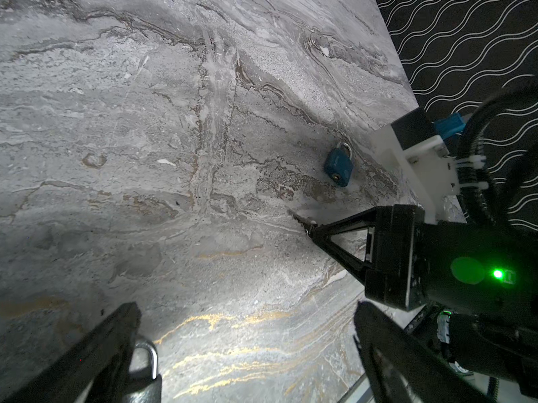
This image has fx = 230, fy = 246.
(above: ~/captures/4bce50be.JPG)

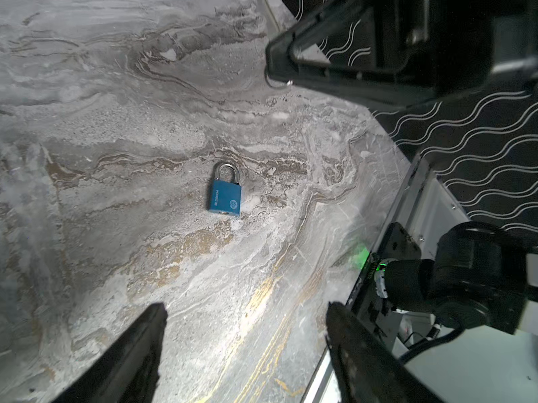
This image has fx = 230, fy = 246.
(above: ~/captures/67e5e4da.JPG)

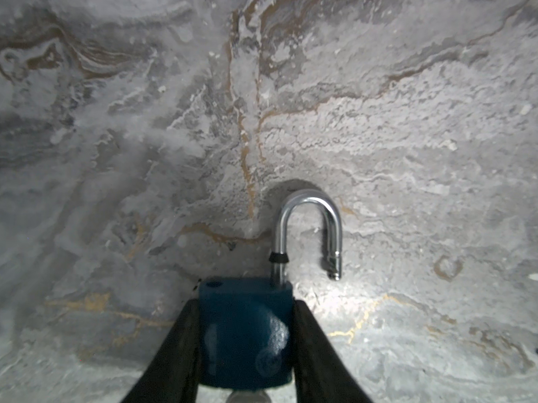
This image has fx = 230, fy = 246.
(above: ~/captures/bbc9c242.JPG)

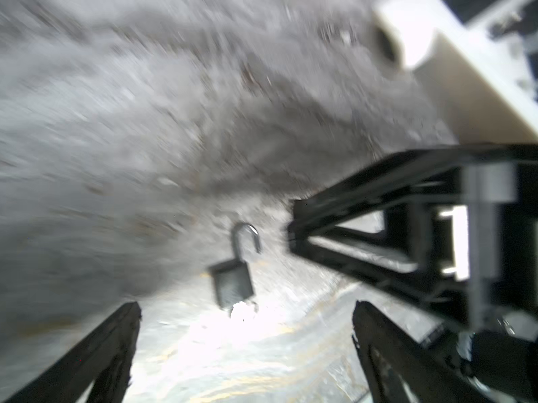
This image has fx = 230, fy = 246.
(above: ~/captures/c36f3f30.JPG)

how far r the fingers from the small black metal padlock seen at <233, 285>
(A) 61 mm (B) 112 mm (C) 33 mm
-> B
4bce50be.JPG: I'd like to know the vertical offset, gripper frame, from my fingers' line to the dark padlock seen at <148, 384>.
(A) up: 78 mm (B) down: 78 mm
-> B
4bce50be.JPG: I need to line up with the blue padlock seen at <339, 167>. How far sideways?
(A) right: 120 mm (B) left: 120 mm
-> A
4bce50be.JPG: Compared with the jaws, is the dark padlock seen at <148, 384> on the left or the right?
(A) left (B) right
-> A
